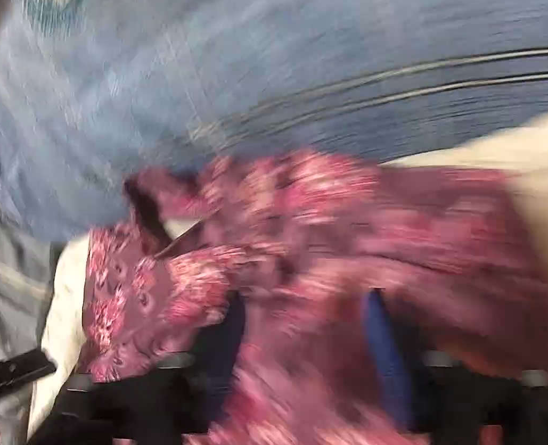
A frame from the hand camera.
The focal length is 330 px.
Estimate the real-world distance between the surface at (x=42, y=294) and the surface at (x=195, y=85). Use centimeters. 44.7
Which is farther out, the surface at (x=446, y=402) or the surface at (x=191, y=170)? surface at (x=191, y=170)
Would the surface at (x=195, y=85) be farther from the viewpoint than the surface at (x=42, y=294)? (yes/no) No.
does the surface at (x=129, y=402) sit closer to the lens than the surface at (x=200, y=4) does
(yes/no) Yes.
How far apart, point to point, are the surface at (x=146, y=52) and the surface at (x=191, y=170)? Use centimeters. 10.6
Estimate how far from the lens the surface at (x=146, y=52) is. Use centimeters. 20.4
